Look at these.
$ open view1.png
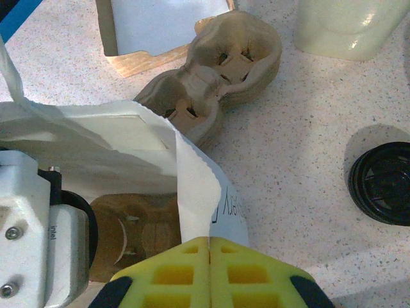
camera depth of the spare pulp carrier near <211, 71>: 12.1 in
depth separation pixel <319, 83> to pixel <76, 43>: 4.7 in
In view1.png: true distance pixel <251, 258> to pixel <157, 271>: 1.1 in
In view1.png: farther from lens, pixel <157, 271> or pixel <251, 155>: Pixel <251, 155>
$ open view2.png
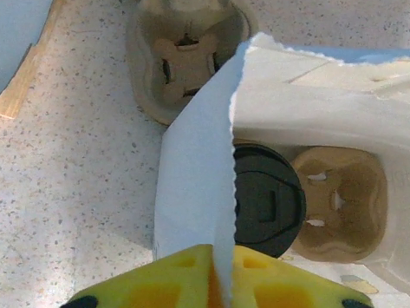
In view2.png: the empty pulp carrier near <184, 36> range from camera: 11.0 in
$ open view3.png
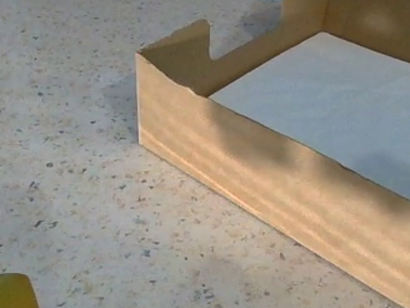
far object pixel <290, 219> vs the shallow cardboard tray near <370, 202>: Pixel <290, 219>
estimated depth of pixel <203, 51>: 11.3 in
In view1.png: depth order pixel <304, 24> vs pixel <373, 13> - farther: Pixel <304, 24>
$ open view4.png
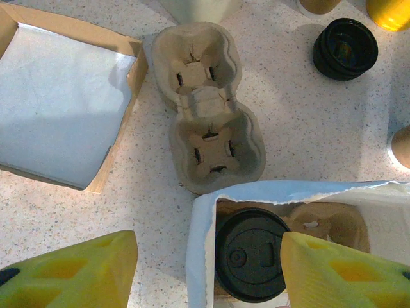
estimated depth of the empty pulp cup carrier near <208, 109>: 11.5 in
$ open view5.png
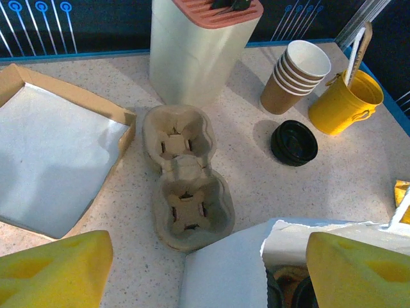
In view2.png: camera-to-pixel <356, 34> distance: 14.6 in
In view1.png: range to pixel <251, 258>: 2.8 in
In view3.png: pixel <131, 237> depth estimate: 9.0 in
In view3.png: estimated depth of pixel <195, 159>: 9.6 in
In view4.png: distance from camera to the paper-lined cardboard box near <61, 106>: 13.9 in
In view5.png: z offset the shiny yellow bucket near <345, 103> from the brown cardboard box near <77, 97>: 3.1 in
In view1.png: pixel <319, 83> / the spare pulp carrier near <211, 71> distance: 6.5 in
